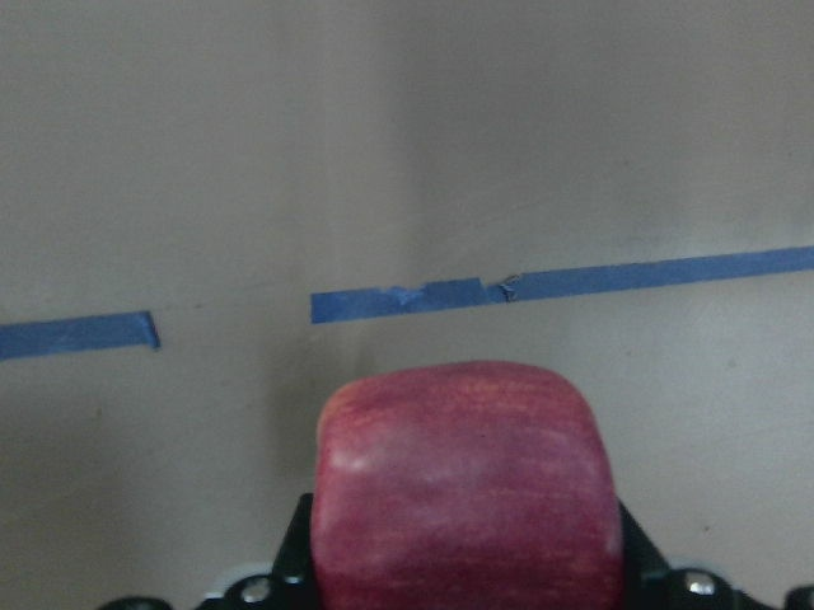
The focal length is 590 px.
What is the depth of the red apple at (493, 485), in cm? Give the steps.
Actual span ≈ 7.0 cm
Edge pixels: (316, 485), (612, 485)
Span in pixels = 612 - 316 = 296 px
Distance from the camera = focal length × actual span / span in pixels = 590 × 7.0 / 296 = 14.0 cm
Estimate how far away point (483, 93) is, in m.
0.203
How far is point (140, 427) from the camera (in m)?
0.183
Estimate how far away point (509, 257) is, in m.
0.211
